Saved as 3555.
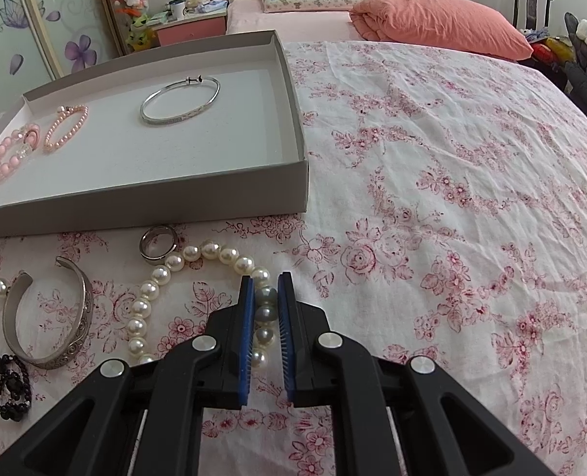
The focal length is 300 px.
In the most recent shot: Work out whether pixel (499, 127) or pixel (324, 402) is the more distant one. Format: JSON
{"estimate": "pixel (499, 127)"}
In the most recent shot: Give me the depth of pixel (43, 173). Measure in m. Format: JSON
{"estimate_m": 0.183}
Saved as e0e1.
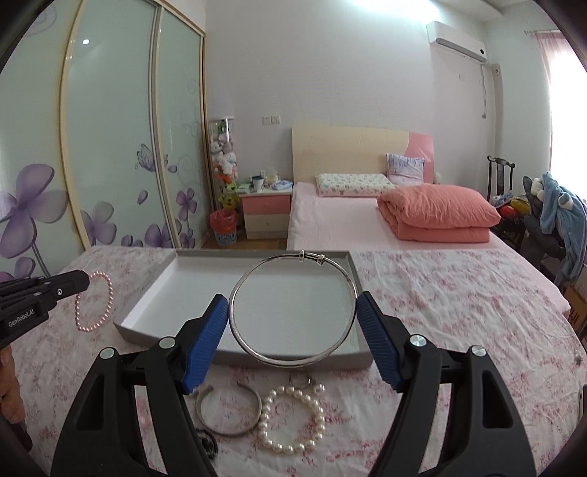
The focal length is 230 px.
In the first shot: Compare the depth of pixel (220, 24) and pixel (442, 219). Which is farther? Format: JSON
{"estimate": "pixel (220, 24)"}
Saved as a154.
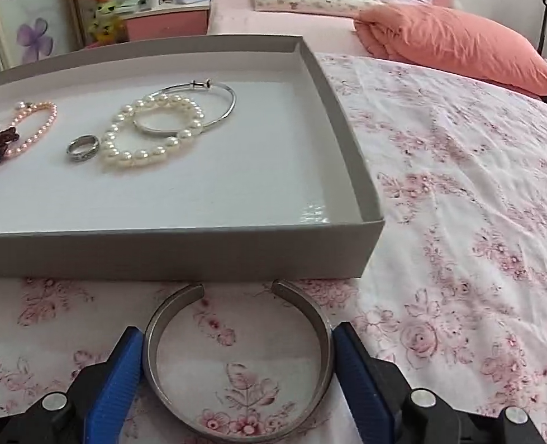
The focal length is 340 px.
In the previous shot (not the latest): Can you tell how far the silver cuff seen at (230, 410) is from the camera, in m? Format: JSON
{"estimate_m": 0.169}
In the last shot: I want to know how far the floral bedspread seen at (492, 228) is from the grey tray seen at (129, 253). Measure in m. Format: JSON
{"estimate_m": 0.189}
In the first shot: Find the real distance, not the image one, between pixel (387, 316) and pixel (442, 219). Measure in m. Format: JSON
{"estimate_m": 0.066}
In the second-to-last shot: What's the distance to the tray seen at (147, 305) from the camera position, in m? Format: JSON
{"estimate_m": 0.299}
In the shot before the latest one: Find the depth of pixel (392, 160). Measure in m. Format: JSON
{"estimate_m": 1.949}
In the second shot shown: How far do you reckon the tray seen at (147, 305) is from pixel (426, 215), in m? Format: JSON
{"estimate_m": 1.184}
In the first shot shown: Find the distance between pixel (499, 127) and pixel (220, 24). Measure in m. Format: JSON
{"estimate_m": 1.807}
